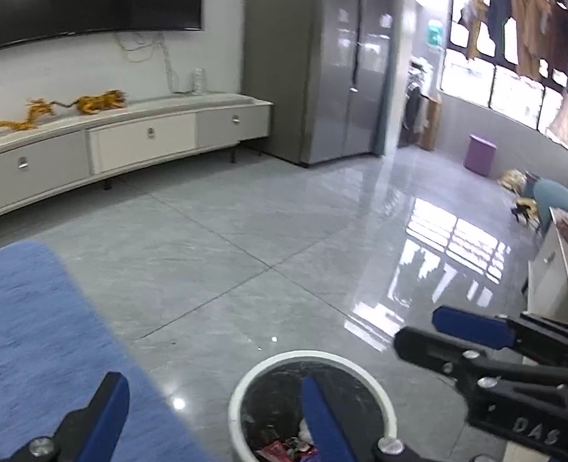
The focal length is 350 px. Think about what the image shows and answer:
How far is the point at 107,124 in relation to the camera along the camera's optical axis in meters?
1.359

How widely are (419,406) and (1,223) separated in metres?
1.771

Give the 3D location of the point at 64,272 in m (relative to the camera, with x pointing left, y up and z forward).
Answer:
(0.233, -0.038, 0.315)

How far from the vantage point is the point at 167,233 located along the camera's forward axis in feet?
4.234

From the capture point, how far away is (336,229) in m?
1.524

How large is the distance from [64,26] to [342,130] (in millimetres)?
1782

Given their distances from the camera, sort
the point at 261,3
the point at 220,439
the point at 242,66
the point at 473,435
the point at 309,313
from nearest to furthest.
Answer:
the point at 220,439 < the point at 473,435 < the point at 309,313 < the point at 261,3 < the point at 242,66

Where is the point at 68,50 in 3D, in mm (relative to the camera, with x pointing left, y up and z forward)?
(960, 933, 1280)

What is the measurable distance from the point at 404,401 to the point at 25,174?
155.8 centimetres

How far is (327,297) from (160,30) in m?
1.584

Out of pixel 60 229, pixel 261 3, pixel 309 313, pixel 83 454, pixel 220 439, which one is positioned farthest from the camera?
pixel 261 3

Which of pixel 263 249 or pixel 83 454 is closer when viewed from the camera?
pixel 83 454

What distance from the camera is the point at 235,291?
1.051m

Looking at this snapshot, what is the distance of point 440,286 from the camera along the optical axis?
1.270m

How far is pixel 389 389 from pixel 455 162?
10.653 feet

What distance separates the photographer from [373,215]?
1.733 m

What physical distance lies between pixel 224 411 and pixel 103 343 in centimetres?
52.4

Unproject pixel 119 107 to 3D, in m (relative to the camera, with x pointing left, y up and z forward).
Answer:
(0.770, 0.636, 1.498)

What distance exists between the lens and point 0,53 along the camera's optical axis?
101.3cm

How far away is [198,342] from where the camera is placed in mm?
844

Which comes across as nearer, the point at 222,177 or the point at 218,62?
the point at 222,177

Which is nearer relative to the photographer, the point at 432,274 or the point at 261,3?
the point at 432,274

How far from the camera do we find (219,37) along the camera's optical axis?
1.962 meters
